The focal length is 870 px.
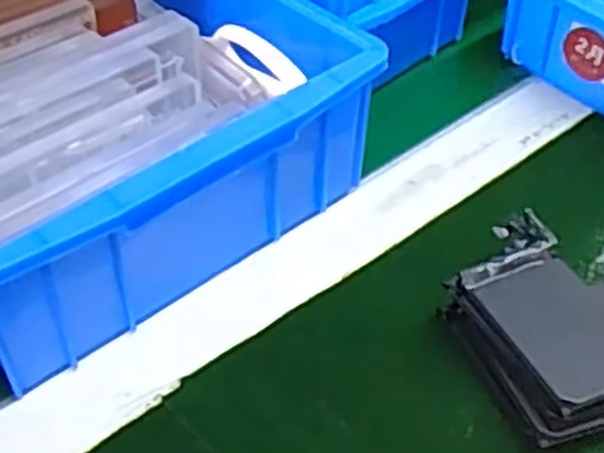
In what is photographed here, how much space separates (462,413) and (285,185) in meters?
0.123

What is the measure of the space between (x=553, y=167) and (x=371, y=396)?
0.552 ft

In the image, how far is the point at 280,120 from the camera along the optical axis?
339mm

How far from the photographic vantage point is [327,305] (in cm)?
37.9

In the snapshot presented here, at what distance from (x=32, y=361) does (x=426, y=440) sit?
15.4 centimetres

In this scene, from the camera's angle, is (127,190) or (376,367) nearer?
(127,190)

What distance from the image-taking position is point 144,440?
0.333 meters

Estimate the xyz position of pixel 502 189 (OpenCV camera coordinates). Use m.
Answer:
(0.096, -0.018, 0.430)

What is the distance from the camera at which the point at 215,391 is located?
346 millimetres

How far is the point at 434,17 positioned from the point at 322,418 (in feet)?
0.822

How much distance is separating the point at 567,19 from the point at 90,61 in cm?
24.4

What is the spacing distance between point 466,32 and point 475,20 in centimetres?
1.1

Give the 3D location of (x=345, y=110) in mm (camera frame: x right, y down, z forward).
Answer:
(18, -51, 385)

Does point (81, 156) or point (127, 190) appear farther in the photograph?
point (81, 156)

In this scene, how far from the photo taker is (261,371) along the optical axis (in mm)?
352

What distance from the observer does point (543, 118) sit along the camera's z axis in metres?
0.469

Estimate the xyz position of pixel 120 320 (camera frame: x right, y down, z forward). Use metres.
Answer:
(-0.076, 0.039, 0.358)

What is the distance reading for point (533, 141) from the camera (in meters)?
0.457

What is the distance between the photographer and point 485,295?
1.126 feet

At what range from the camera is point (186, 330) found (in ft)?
1.206
